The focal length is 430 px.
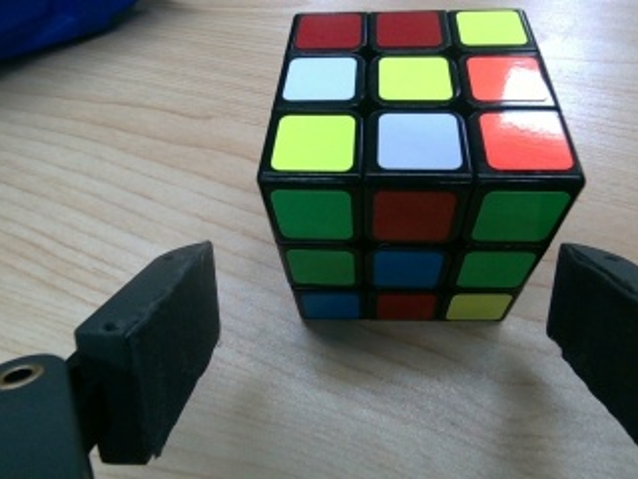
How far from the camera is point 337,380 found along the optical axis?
0.363 ft

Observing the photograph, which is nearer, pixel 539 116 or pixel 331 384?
pixel 539 116

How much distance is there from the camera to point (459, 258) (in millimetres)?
90

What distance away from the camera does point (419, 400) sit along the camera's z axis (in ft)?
0.346

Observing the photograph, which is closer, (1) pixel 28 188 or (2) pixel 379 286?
(2) pixel 379 286

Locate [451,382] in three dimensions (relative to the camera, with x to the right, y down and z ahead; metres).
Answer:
(0.034, 0.036, 0.107)

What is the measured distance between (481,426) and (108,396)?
8.1cm

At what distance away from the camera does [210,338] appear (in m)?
0.090

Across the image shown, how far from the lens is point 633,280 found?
70 millimetres

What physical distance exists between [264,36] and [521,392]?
0.607 feet

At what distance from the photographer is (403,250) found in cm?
8.9

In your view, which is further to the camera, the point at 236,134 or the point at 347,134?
the point at 236,134

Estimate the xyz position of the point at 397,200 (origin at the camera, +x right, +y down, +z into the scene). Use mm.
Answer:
(14, -7, 77)

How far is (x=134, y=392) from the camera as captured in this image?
6.4 centimetres

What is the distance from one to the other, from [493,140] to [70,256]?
0.429 ft

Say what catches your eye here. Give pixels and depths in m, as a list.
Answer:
- rigid cube (415, 158): 0.075 m

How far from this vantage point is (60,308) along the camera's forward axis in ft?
0.432

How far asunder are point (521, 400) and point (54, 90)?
216 millimetres
